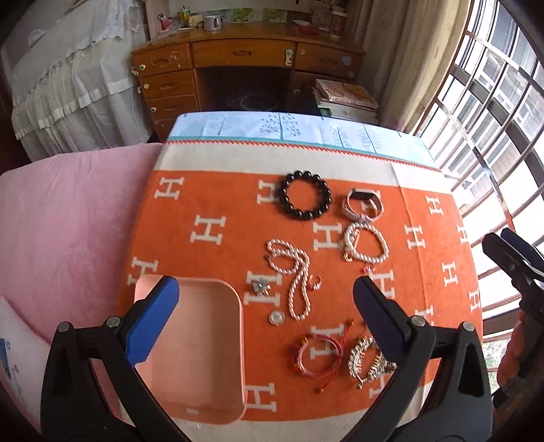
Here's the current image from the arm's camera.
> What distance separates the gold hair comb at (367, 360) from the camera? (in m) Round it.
Roughly 0.20 metres from the viewpoint.
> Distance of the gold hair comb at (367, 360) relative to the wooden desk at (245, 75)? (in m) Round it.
Just about 1.27 metres.
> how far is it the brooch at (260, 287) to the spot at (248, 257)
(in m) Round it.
Estimated: 0.04 metres.
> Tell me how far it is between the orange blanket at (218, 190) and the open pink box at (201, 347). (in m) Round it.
Just about 0.23 metres.
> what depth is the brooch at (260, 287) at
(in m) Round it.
It's 0.25 metres away.
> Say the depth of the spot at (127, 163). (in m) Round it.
The spot at (127, 163) sits about 0.51 metres away.
